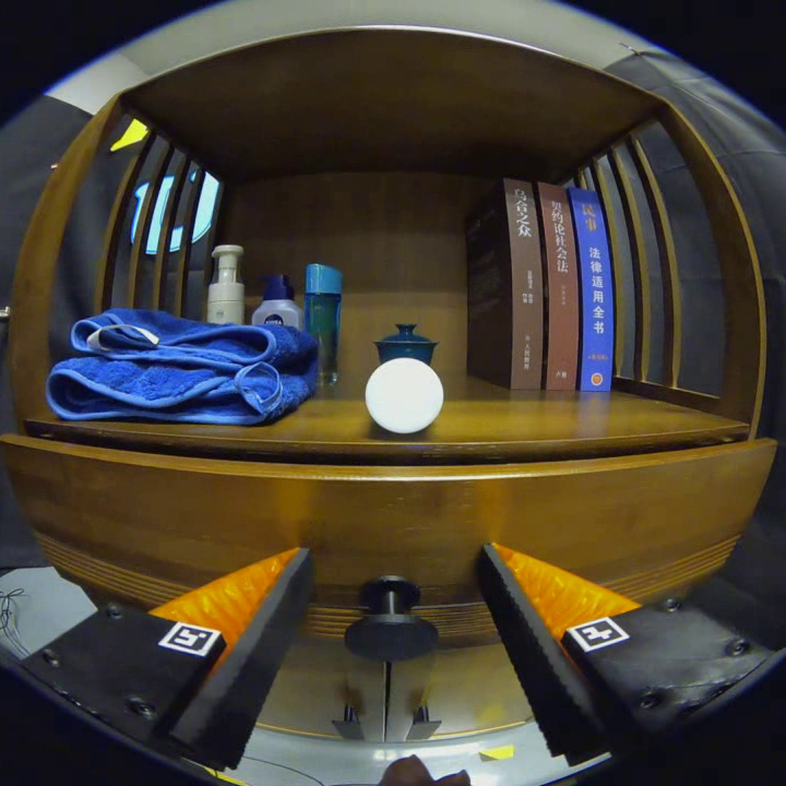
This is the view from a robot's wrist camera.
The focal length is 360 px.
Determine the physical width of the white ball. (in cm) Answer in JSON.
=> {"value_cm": 3.5}
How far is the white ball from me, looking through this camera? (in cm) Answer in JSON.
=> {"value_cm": 15.9}
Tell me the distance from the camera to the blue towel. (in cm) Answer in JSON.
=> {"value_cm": 17.8}
